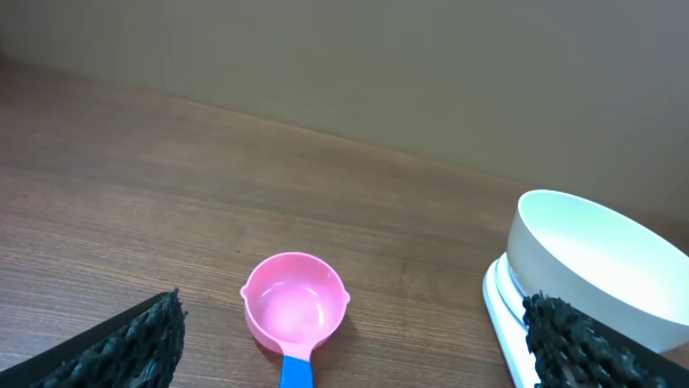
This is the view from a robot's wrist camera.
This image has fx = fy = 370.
Q1. How far are the pincers' tips from the bowl at (614, 267)?
a. 67.9cm
b. 37.5cm
c. 20.7cm
d. 11.5cm
A1. b

Q2. Does reaching the scoop at (296, 302) mean moving the hand left or right?
a. left
b. right
A2. a

Q3. What's the approach distance from the fingertips to the scoop at (296, 302)?
a. 15.4cm
b. 7.7cm
A3. a

